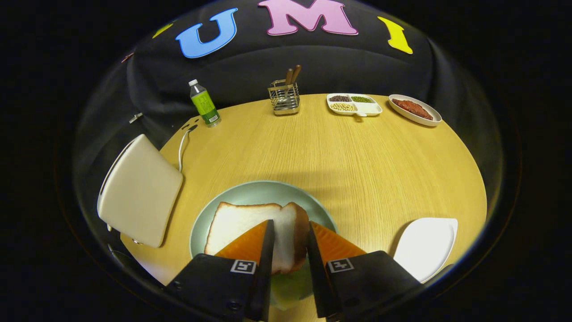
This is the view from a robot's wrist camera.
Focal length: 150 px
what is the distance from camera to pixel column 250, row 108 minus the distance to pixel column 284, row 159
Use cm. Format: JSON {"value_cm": 21.1}
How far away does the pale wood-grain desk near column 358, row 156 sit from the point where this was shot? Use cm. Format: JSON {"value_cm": 25.2}
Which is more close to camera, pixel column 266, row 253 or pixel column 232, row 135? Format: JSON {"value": "pixel column 266, row 253"}
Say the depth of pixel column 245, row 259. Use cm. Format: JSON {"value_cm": 7.7}
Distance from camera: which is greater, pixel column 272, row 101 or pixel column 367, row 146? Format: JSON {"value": "pixel column 272, row 101"}
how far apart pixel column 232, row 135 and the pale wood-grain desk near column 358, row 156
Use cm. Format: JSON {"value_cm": 32.9}
